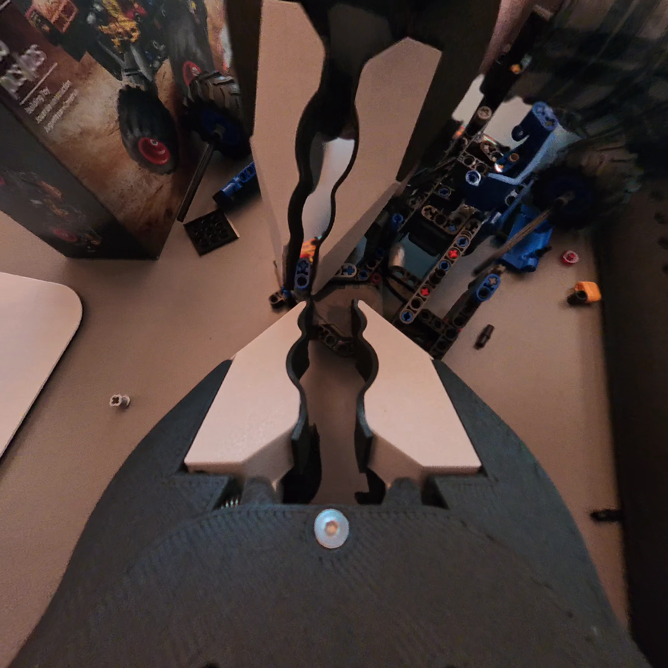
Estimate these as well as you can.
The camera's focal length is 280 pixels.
Q1. What is the depth value of the point at (151, 291)?
A1. 7.9 inches

Q2. How far is the point at (173, 187) from me, looking through this camera?
A2. 8.5 inches

Q3. In terms of distance to the camera, which is greater: the point at (382, 102) or the point at (616, 605)?
A3. the point at (616, 605)

Q4. Tell me the distance between the point at (173, 187) and the point at (151, 291).
A4. 3.3 inches

Q5. The point at (597, 204): less than 4.7 inches from camera? Answer yes or no.
A5. no

Q6. Report the point-to-point distance between the point at (533, 370) and the point at (616, 605).
A6. 4.5 inches

